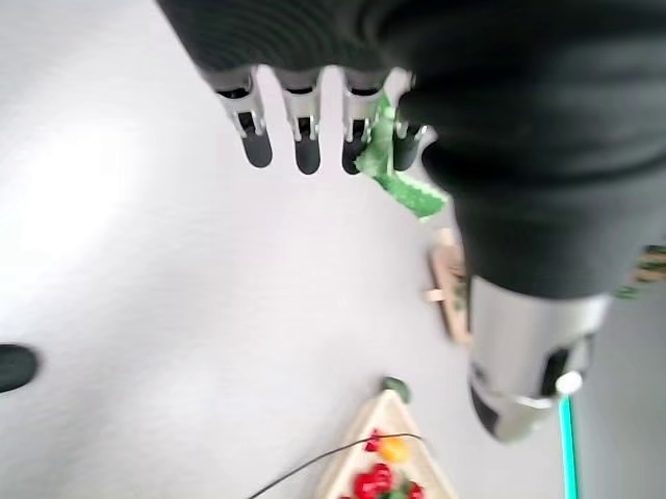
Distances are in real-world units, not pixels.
distance from the spot at 295,80 to the spot at 300,327 = 60.5 cm.
distance from the spot at 207,372 to the spot at 538,103 = 61.5 cm.
distance from the spot at 377,41 to the spot at 383,26 = 0.4 cm.
measured depth of the spot at 377,41 = 6.4 cm.
the spot at 436,295 camera range = 89.8 cm.
which farther the spot at 295,80 vs the spot at 538,103 = The spot at 295,80.
